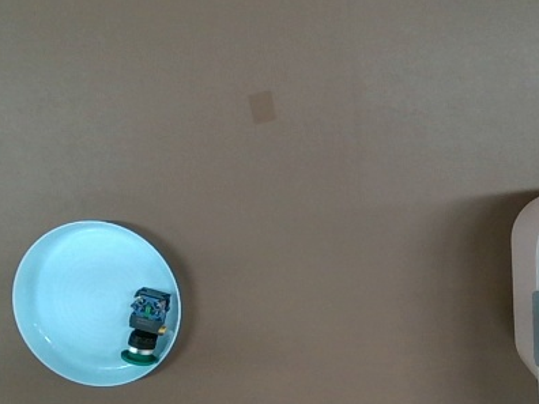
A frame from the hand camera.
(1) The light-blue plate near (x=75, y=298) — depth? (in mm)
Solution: 587 mm
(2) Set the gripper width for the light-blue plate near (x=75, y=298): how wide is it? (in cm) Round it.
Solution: 19 cm
